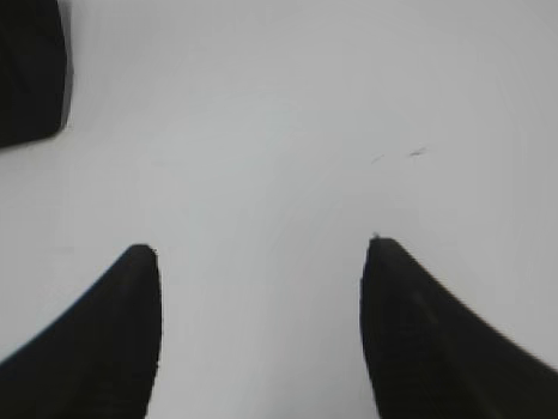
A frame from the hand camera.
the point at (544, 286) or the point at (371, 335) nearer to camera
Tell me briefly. The point at (371, 335), by the look of it.
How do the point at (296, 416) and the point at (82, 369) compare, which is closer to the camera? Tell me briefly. The point at (82, 369).
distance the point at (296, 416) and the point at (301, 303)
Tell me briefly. My estimate is 57 millimeters.
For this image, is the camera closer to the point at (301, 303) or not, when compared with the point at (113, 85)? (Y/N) Y.
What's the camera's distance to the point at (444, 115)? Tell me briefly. 387 millimeters.
